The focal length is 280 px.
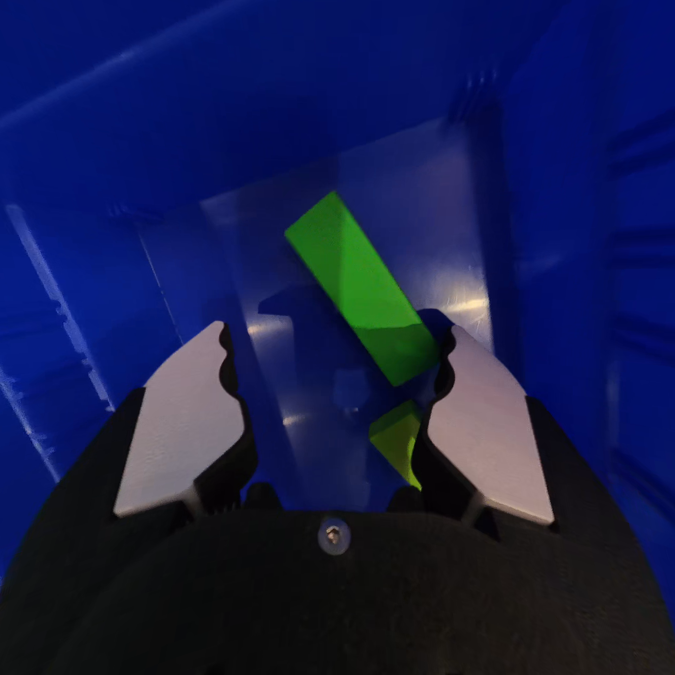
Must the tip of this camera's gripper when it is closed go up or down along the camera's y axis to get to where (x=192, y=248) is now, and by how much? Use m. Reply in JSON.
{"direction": "up", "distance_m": 0.041}

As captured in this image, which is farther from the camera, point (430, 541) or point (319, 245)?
point (319, 245)

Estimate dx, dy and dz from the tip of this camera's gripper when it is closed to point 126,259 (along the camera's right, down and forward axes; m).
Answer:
(-0.108, -0.033, 0.002)

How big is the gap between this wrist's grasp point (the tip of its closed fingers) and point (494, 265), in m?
0.08

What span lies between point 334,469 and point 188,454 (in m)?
0.13

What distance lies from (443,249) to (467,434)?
91 millimetres

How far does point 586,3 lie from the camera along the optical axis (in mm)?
69

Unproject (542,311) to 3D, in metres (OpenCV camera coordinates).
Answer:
(0.084, -0.011, 0.116)

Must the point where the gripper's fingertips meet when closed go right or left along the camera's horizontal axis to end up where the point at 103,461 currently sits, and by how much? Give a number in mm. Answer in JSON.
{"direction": "left", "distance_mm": 52}

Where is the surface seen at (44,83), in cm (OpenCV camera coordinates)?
(-6.7, -5.8, 6.4)

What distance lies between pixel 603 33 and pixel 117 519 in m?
0.15

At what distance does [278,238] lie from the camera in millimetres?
145

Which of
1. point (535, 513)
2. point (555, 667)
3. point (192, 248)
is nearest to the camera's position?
point (555, 667)

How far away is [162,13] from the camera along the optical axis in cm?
5.6

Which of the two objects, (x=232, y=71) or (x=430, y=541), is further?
(x=232, y=71)

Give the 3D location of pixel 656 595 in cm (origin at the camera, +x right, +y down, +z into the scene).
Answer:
(5.3, 4.3, 4.7)

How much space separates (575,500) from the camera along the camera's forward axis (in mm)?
59

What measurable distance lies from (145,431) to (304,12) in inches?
4.08

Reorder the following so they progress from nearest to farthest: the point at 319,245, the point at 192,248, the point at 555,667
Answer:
the point at 555,667 → the point at 319,245 → the point at 192,248

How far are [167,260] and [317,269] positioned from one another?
0.311 feet

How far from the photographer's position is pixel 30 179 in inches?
3.77

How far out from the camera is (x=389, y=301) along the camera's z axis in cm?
12.2

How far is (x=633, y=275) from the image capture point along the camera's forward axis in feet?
0.24

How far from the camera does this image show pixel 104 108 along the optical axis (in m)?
0.07

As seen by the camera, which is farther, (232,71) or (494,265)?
(494,265)

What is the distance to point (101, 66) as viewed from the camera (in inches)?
2.50

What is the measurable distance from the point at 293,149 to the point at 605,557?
0.494 feet
